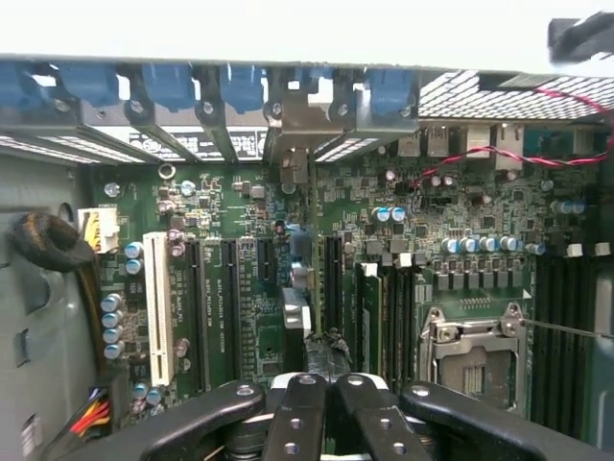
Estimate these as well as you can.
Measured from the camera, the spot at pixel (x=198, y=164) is 21.8 centimetres away.
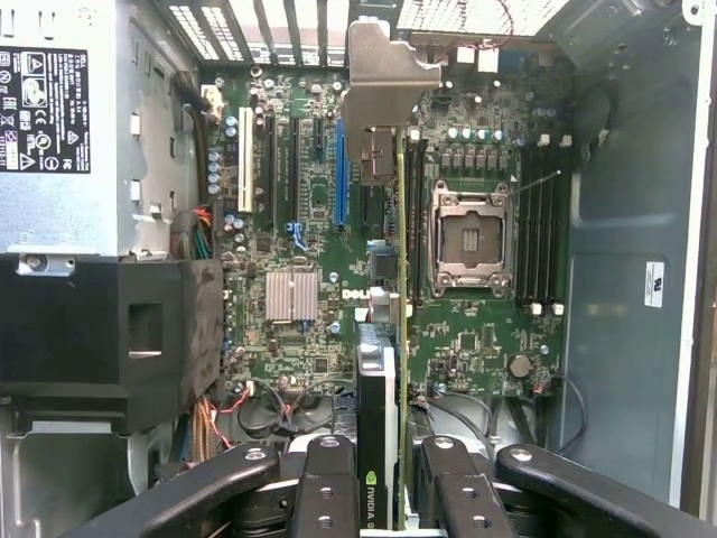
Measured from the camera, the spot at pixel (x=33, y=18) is 22.4 centimetres away.
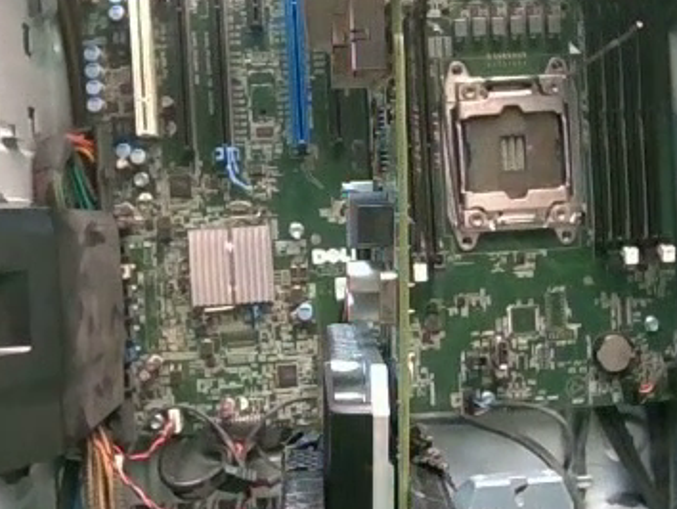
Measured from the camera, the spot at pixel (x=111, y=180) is 39.6 centimetres away.
